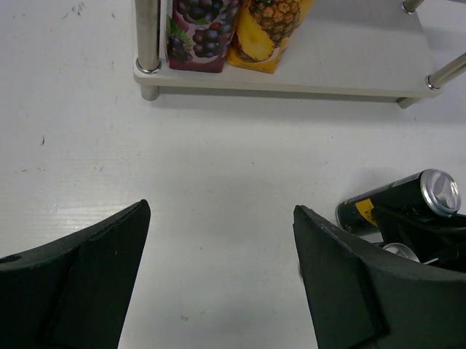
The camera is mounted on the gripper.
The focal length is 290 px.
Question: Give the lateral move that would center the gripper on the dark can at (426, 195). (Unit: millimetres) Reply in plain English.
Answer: In the left-right direction, the dark can at (426, 195) is displaced from the claw by 210 millimetres right.

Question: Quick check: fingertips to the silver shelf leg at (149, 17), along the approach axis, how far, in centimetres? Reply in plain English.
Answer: Looking down the gripper's axis, the fingertips are behind the silver shelf leg at (149, 17) by 21.2 centimetres.

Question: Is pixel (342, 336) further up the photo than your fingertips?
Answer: No.

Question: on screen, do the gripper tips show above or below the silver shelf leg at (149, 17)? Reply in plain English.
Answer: In the image, the gripper tips are below the silver shelf leg at (149, 17).

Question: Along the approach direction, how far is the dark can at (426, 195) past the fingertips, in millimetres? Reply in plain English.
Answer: The gripper's remaining advance to be level with the dark can at (426, 195) is 95 millimetres.

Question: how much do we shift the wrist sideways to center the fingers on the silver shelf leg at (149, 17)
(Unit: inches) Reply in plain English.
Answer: Centering the tool tip on the silver shelf leg at (149, 17) calls for a sideways translation of 3.0 inches left.

